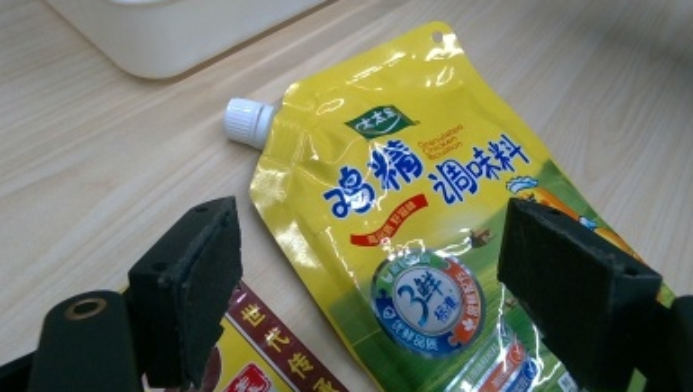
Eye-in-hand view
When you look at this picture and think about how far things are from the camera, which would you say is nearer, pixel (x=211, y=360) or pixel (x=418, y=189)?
pixel (x=211, y=360)
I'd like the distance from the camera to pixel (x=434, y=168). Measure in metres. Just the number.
0.176
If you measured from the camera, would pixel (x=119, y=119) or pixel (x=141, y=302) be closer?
pixel (x=141, y=302)
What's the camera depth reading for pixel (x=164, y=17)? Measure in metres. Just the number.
0.162
